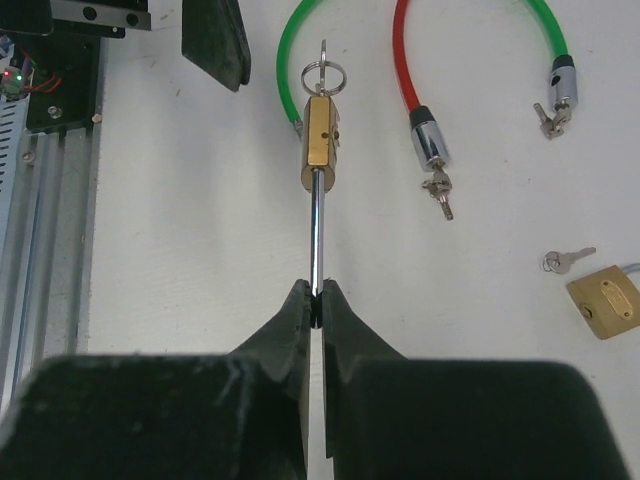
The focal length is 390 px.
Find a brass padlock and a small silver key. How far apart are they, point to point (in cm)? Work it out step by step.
Brass padlock: pixel (605, 295), depth ≈ 29.8 cm
Small silver key: pixel (556, 262), depth ≈ 32.6 cm
Gap in the image plane ≈ 3.2 cm
Depth gap = 32.6 - 29.8 = 2.8 cm
Total distance = √(gap in the image plane² + depth gap²) = √(3.2² + 2.8²) = 4.3 cm
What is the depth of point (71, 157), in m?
0.405
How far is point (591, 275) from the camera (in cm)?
30.8
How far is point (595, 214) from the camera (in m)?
0.339
